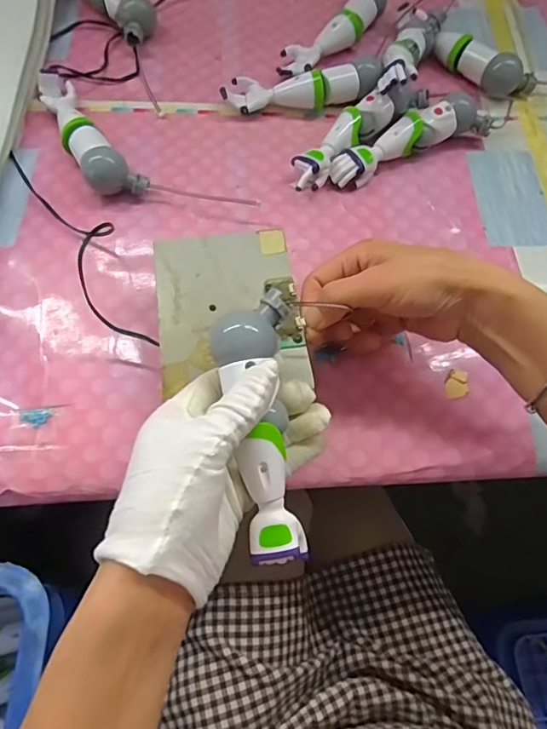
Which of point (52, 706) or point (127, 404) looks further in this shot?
point (127, 404)

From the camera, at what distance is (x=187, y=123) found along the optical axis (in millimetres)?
471

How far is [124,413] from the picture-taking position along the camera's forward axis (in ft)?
1.159

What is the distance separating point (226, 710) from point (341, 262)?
35.2cm

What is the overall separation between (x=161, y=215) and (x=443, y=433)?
283mm

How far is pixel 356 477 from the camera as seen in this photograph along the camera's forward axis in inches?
13.68

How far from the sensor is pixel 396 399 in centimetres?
36.6

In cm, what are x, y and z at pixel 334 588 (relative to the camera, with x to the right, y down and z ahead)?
(6.0, 22.0, 49.5)

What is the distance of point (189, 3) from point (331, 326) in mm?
446

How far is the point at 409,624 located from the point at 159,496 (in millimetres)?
352

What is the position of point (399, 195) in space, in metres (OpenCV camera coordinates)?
(0.110, -0.148, 0.442)

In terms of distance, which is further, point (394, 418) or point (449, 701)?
point (449, 701)

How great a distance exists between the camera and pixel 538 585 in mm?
999

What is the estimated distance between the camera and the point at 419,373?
14.71 inches

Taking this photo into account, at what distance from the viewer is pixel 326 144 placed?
0.431 m

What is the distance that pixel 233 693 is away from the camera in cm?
39.9

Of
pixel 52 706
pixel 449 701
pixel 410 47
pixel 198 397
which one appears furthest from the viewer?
pixel 410 47

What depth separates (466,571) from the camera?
1.069 metres

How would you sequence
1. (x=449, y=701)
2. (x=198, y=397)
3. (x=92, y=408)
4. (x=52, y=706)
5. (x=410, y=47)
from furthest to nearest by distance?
(x=410, y=47), (x=449, y=701), (x=92, y=408), (x=198, y=397), (x=52, y=706)

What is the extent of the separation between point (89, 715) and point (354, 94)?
497mm

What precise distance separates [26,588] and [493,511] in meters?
0.959

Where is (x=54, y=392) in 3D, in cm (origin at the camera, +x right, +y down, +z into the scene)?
(-15.4, 2.0, 35.6)

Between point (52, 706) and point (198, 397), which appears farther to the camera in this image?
point (198, 397)
